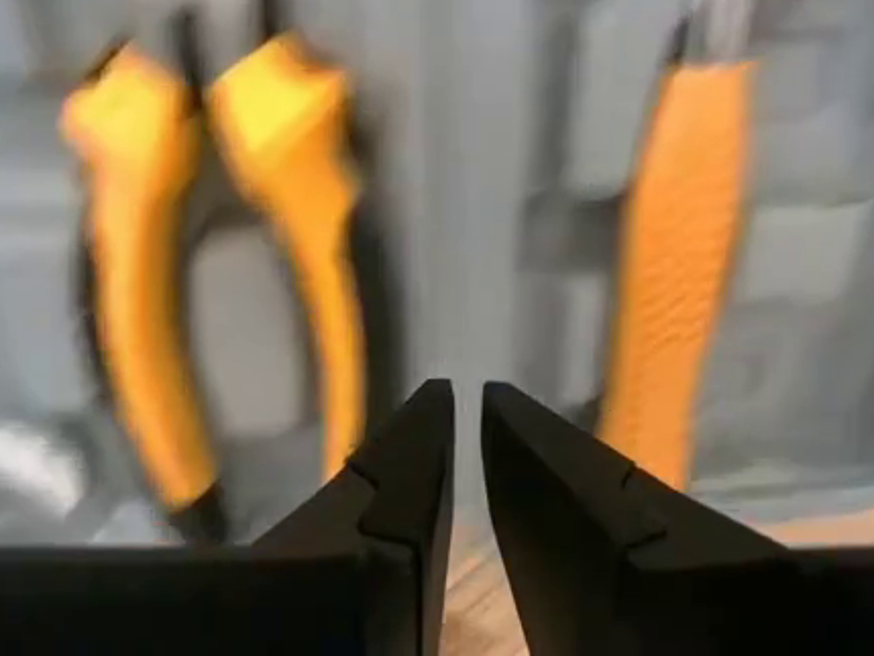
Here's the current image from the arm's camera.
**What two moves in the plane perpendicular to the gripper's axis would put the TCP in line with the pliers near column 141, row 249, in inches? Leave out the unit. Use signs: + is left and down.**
+2.2, -1.0

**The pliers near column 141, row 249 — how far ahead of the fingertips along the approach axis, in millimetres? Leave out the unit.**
10

